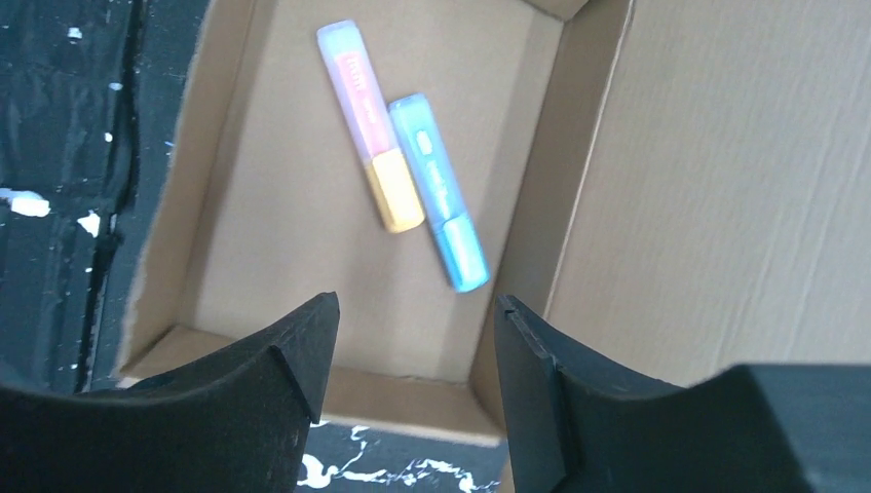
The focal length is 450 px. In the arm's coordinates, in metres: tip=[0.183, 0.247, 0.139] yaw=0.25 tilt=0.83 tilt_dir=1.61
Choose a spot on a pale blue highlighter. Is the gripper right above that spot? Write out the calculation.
Pale blue highlighter: pixel (421, 144)
Going straight down, the gripper lands at: (373, 267)
Error right in the picture ≈ 0.027 m
Error up in the picture ≈ 0.072 m
Picture right, in the arm's axes = (cos(yaw), sin(yaw)) = (cos(0.25), sin(0.25)) = (0.969, 0.247)
Picture up, in the arm's axes = (-sin(yaw), cos(yaw)) = (-0.247, 0.969)
Move = error right × picture right + error up × picture up = 0.027 × (0.969, 0.247) + 0.072 × (-0.247, 0.969) = (0.008, 0.076) m
Goal = tip + move = (0.183, 0.247) + (0.008, 0.076) = (0.191, 0.323) m
Length of the move = √(0.008² + 0.076²) = 0.076 m
Lined up (within 0.02 m)? 0.076 ≥ 0.02, so no
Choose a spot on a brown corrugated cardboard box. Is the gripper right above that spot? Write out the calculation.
Brown corrugated cardboard box: pixel (684, 105)
Going straight down, the gripper lands at: (373, 267)
Error right in the picture ≈ 0.190 m
Error up in the picture ≈ 0.100 m
Picture right, in the arm's axes = (cos(yaw), sin(yaw)) = (cos(0.25), sin(0.25)) = (0.969, 0.247)
Picture up, in the arm's axes = (-sin(yaw), cos(yaw)) = (-0.247, 0.969)
Move = error right × picture right + error up × picture up = 0.190 × (0.969, 0.247) + 0.100 × (-0.247, 0.969) = (0.159, 0.144) m
Goal = tip + move = (0.183, 0.247) + (0.159, 0.144) = (0.342, 0.391) m
Length of the move = √(0.159² + 0.144²) = 0.215 m
Lined up (within 0.02 m)? 0.215 ≥ 0.02, so no
